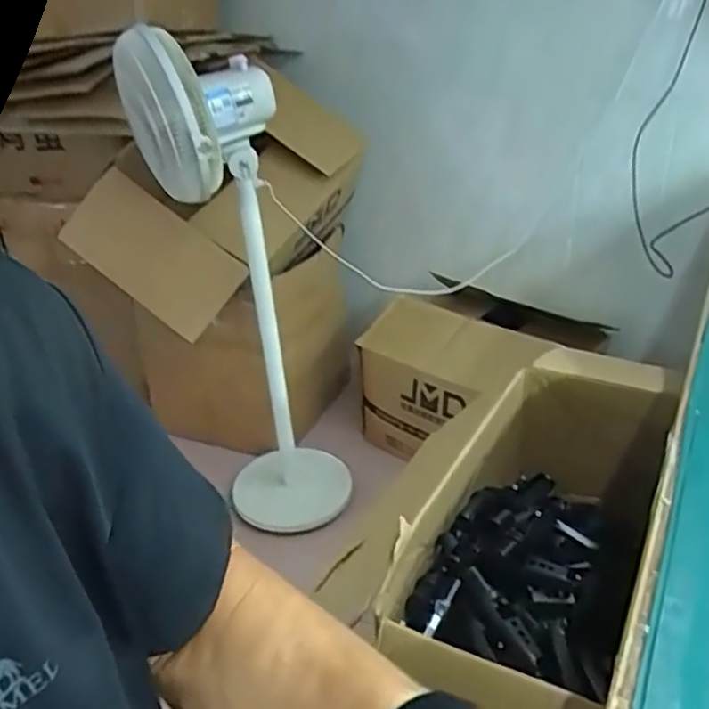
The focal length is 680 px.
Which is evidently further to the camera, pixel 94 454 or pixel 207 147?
pixel 207 147

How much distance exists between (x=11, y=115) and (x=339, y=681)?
65.54 inches

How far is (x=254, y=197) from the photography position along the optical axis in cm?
128.7

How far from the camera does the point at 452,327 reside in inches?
67.42

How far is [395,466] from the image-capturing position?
5.869 feet

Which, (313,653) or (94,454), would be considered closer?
(94,454)

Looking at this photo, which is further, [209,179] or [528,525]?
[209,179]

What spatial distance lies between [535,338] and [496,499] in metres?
0.730

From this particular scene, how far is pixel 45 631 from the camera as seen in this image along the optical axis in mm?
249

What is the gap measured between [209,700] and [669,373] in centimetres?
90.5

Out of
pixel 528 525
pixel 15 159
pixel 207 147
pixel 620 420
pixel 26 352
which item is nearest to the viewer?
pixel 26 352

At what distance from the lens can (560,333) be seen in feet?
5.226

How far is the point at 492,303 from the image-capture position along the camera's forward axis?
5.449ft

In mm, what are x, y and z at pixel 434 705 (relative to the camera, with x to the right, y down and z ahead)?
(38, 168, 326)

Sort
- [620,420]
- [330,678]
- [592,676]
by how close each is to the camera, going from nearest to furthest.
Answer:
[330,678]
[592,676]
[620,420]

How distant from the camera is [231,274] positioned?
1474 mm

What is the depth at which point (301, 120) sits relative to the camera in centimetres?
157.6

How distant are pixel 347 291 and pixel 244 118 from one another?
61.6cm

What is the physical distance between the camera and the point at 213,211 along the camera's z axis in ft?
4.639

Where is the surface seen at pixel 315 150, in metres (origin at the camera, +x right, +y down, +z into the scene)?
(-0.091, -0.476, 1.590)

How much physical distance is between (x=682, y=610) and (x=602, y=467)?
1.859 ft

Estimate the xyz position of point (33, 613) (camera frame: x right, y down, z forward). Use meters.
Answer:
(-0.116, 0.093, 0.245)

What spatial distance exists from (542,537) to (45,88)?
1.369 m
